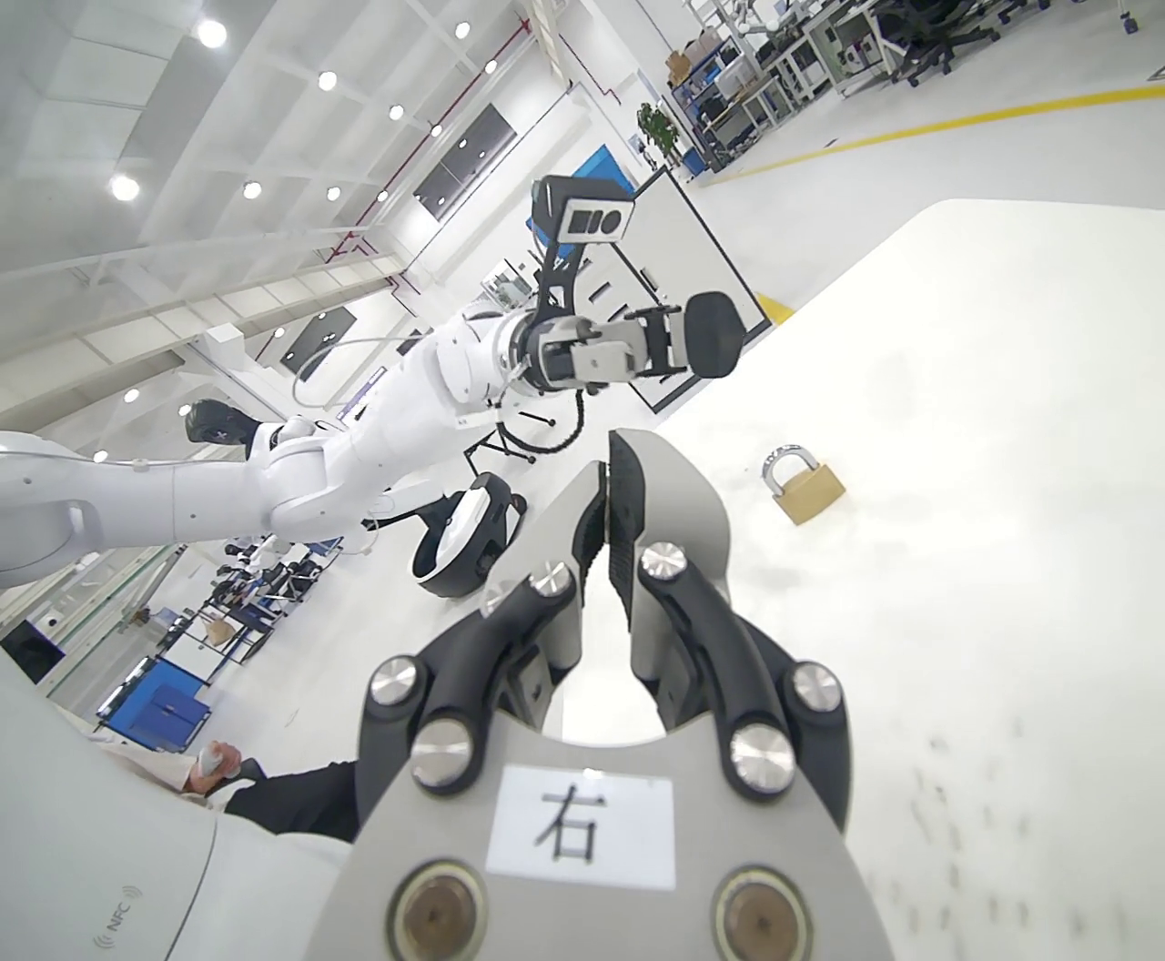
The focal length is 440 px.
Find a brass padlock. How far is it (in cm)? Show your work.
Position in the image: (815, 489)
Opposite edges: (773, 499), (819, 464)
Size in pixels = sqrt((819 - 773)^2 + (499 - 464)^2) = 58 px
Physical size ≈ 4.0 cm
Distance = focal length * physical size / size in pixels = 440 * 4.0 / 58 = 30.3 cm
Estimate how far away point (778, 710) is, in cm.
6.1
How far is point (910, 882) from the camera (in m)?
0.155
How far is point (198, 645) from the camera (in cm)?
416.9
